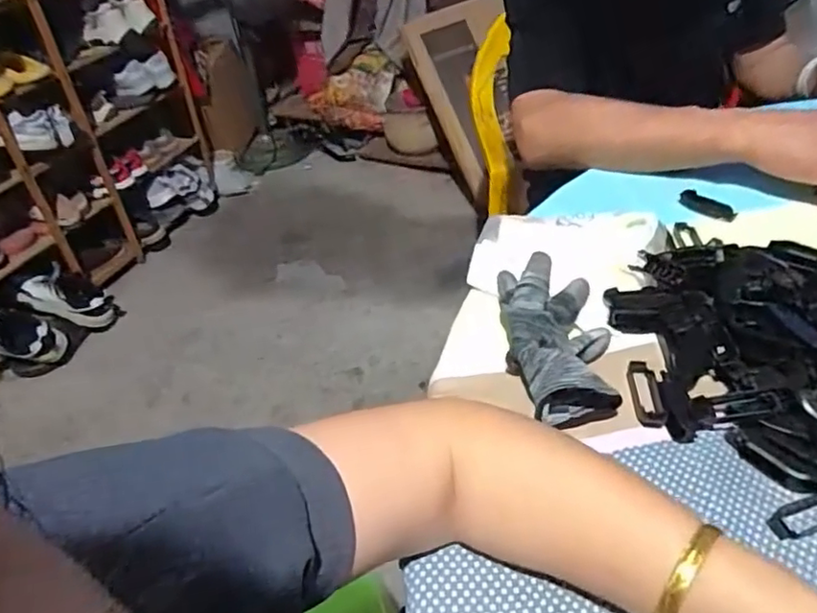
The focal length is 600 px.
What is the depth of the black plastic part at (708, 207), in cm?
58.8
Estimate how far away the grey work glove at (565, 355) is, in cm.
43.4
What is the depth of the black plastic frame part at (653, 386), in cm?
40.8
